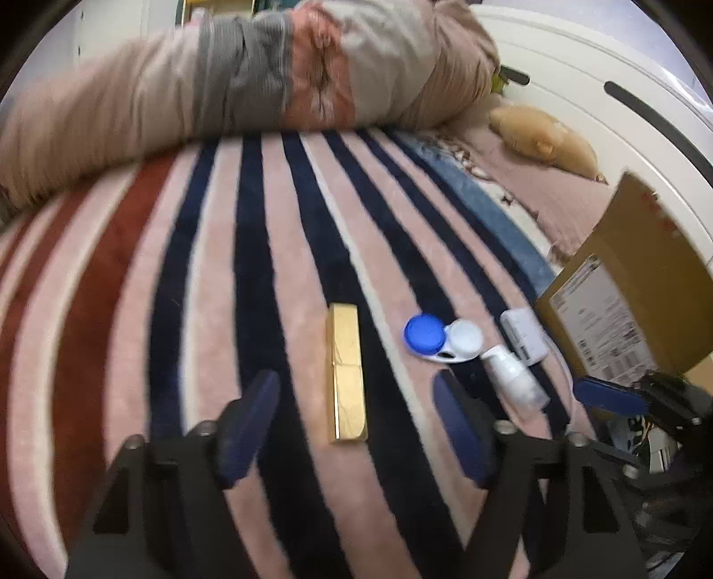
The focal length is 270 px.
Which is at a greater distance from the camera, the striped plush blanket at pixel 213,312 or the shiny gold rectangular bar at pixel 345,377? striped plush blanket
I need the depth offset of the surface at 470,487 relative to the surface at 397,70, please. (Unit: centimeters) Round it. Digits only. -20
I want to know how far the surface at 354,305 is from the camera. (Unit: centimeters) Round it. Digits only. 20
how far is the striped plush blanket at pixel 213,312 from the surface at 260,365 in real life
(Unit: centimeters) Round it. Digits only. 5
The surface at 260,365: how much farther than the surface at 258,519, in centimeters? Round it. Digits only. 6
